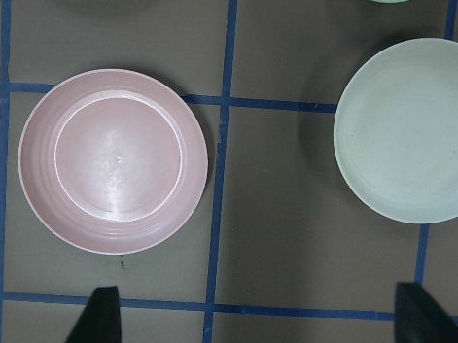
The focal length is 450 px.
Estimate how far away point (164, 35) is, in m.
0.50
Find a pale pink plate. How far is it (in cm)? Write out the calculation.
Position in the image: (114, 162)
Endpoints: (18, 161), (206, 161)
Apparent span = 206 - 18 = 188 px
Actual span: about 20.4 cm
Depth = focal length * actual span / apparent span = 450 * 20.4 / 188 = 48.8 cm
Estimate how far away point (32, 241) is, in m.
0.52
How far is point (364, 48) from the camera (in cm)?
50.3
